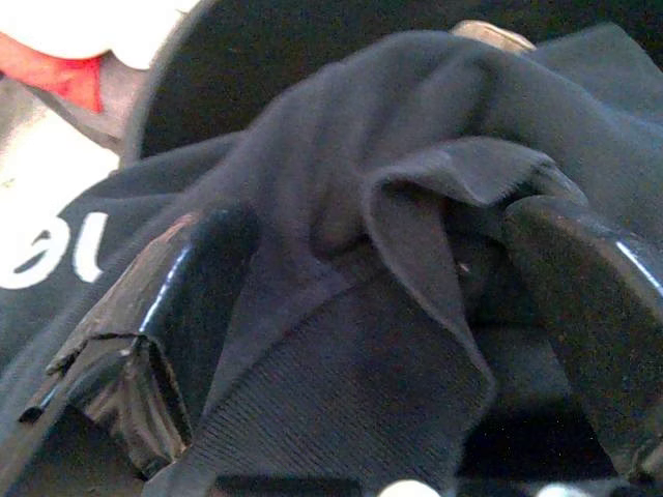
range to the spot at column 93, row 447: 0.059 m
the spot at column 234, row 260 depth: 0.091 m
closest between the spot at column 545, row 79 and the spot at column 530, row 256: the spot at column 530, row 256
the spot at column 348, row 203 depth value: 0.114 m
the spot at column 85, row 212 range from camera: 0.123 m
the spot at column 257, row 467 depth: 0.090 m
